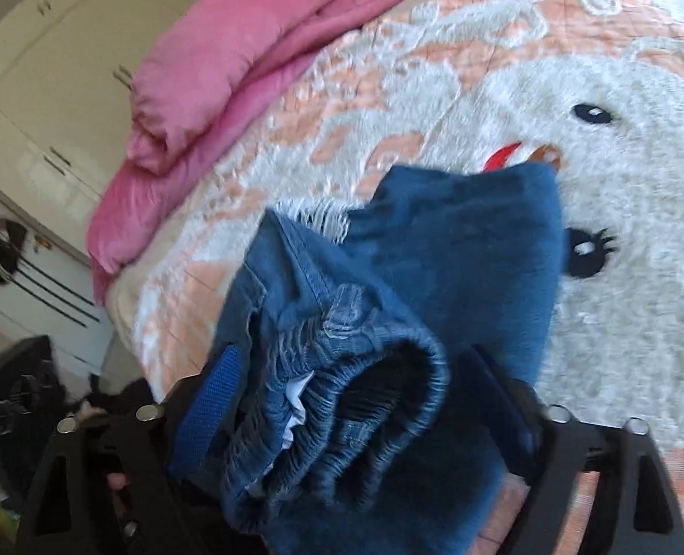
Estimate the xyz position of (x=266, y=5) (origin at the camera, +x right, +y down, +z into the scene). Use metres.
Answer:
(-0.152, -0.519, 0.433)

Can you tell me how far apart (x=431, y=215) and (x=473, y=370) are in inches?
3.17

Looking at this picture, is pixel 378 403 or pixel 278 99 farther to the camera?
pixel 278 99

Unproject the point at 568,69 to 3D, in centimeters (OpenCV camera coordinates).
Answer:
(18.0, -16.4, 16.3)

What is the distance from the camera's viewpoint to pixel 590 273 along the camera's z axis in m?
0.108

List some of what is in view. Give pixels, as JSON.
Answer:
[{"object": "waistband", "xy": [350, 390]}]

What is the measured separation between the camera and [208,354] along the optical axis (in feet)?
0.881

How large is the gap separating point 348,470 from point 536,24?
40.4cm

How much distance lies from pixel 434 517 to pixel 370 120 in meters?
0.309

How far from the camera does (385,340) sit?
9.5 centimetres

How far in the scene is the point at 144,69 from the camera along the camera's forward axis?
45.5 centimetres

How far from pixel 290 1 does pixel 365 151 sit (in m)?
0.513

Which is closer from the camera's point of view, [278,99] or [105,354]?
[278,99]

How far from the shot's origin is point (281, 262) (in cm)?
15.1

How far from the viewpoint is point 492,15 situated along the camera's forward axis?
0.841 feet

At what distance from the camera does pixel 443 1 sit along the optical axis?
344 millimetres

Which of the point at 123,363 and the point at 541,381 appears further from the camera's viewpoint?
the point at 123,363

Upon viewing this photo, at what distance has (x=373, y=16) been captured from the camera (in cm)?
56.6
